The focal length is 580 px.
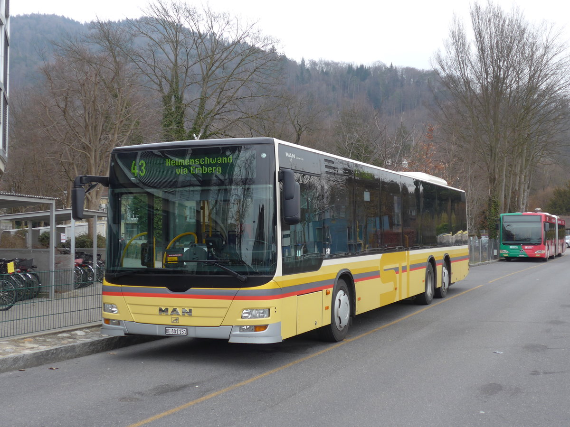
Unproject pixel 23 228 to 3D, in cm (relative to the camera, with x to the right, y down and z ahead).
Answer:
(-1609, 92, 3578)

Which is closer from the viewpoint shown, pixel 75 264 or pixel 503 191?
pixel 75 264

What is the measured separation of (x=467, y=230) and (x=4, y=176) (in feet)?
98.8

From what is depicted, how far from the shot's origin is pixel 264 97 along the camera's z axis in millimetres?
30984

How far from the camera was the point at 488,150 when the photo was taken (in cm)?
4325

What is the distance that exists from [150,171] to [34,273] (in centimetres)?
362

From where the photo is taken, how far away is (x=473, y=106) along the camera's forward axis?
41.9 m

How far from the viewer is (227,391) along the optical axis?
630cm

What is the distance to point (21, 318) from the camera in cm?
880

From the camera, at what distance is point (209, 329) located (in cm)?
744

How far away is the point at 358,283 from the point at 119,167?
435 centimetres

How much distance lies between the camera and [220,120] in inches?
1209

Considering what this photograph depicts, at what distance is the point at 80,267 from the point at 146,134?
45.7 feet

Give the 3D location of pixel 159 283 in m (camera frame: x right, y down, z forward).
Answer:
(-1.66, 0.93, 7.69)

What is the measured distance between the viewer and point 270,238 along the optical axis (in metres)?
7.39

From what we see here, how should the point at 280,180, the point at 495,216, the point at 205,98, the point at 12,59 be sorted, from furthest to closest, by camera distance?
the point at 12,59, the point at 495,216, the point at 205,98, the point at 280,180

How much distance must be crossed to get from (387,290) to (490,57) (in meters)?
34.0

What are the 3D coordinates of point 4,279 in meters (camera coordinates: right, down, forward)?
(-5.61, 1.32, 11.61)

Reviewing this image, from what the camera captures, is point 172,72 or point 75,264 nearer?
point 75,264

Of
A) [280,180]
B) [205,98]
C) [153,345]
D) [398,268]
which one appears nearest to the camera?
[280,180]

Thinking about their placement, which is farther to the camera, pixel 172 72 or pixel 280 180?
pixel 172 72

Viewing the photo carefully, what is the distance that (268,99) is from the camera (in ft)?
102

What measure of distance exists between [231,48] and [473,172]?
19.6 m
